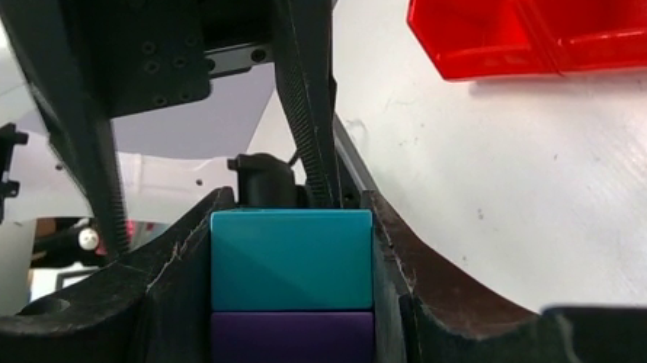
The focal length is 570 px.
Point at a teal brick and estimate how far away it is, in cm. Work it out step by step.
Location: (279, 259)
Endpoints: (291, 209), (291, 310)
Apparent size = 310 − 209 = 101 px
Actual size ≈ 2.0 cm
Depth = focal length × actual size ÷ apparent size = 570 × 2.0 ÷ 101 = 11.3 cm
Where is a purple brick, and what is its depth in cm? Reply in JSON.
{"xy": [279, 350], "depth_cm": 11.1}
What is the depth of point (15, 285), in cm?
97.2
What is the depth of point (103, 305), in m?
0.07
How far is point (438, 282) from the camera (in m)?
0.09
